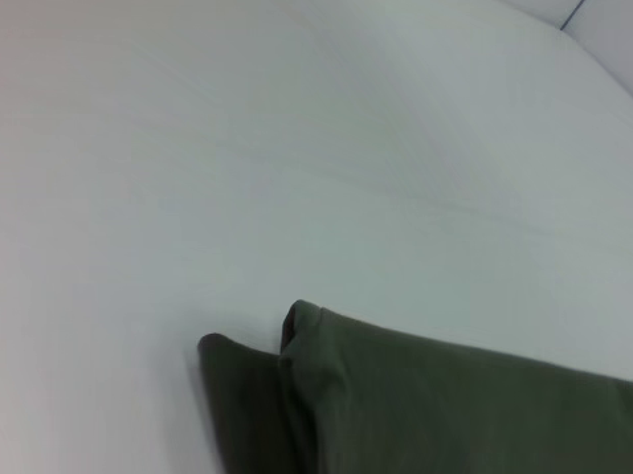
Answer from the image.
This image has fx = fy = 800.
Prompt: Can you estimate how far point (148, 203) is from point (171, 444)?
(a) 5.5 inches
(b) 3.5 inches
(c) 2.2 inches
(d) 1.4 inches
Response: a

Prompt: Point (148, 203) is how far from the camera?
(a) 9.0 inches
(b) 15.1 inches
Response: b

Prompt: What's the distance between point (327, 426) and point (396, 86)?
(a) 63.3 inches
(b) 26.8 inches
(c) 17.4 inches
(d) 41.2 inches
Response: c

